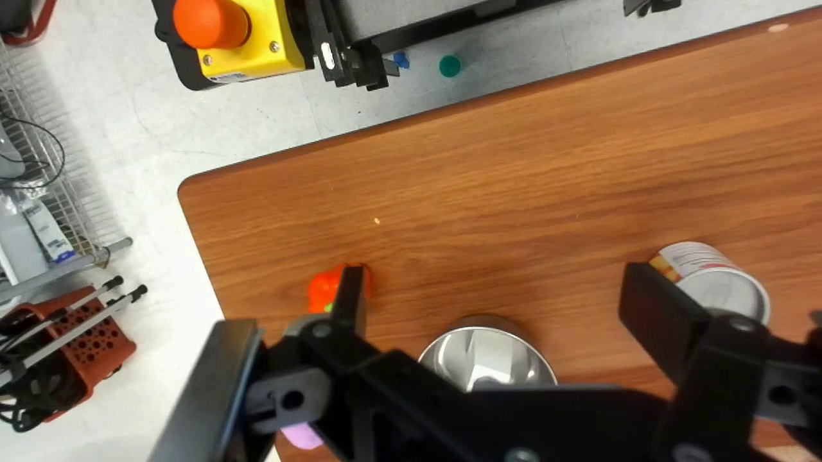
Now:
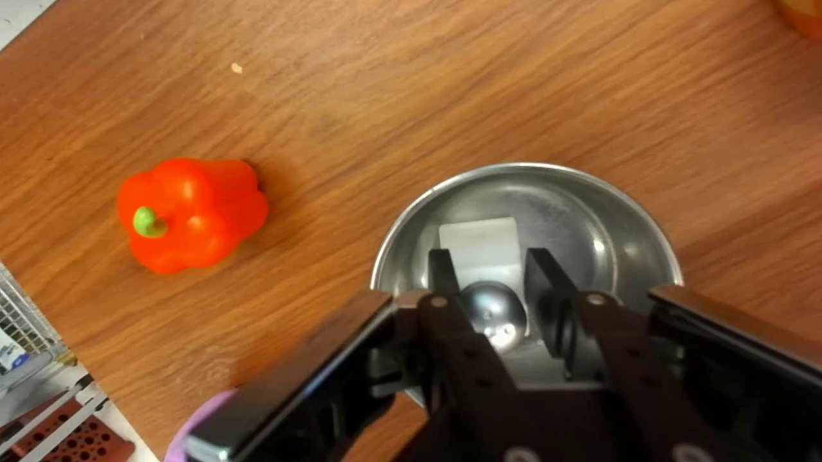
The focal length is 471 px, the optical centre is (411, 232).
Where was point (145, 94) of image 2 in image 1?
[323, 215]
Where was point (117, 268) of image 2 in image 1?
[271, 291]
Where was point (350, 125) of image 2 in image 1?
[426, 266]
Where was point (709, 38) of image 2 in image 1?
[609, 289]
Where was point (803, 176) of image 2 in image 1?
[635, 363]
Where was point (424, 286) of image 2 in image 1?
[439, 359]
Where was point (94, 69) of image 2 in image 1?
[300, 195]
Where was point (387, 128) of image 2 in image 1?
[444, 274]
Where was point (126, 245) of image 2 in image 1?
[282, 282]
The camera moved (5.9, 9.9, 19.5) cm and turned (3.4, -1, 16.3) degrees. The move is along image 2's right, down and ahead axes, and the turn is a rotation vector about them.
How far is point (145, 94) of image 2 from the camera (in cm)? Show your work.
Same point in image 1: (323, 215)
Lens distortion: small
Without the rotation = (323, 215) rotated by (-3.4, 1, -16.3) degrees = (334, 267)
Disparity in x = 334 - 145 = 189 px
Pixels from centre = 334 - 411 = -77 px
Depth = (focal length · move right - pixels from centre · move ahead) / disparity = (471 · 5.9 - (-77) · 19.5) / 189 = (2778.9 - (-1501.5)) / 189 = 4280.4 / 189 = 22.6 cm
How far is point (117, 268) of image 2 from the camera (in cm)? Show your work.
Same point in image 1: (271, 291)
Lens distortion: small
Without the rotation = (271, 291) rotated by (-3.4, 1, -16.3) degrees = (304, 355)
Disparity in x = 304 - 117 = 187 px
Pixels from centre = 304 - 411 = -107 px
Depth = (focal length · move right - pixels from centre · move ahead) / disparity = (471 · 5.9 - (-107) · 19.5) / 187 = (2778.9 - (-2086.5)) / 187 = 4865.4 / 187 = 26.0 cm
